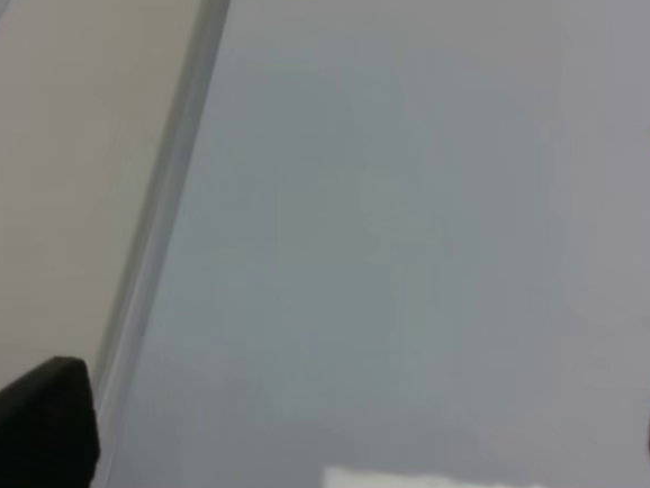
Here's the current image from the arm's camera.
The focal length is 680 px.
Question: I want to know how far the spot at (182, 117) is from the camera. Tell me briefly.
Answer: The camera is 497 mm from the spot at (182, 117).

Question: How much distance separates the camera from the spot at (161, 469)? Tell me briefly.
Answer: That's 359 mm.

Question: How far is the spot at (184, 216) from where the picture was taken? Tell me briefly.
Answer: Depth: 454 mm.

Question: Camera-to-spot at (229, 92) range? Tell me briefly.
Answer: Roughly 500 mm.

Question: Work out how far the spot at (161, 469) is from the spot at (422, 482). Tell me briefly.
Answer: 135 mm

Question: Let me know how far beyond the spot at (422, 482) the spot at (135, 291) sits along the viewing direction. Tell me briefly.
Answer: The gap is 75 mm.

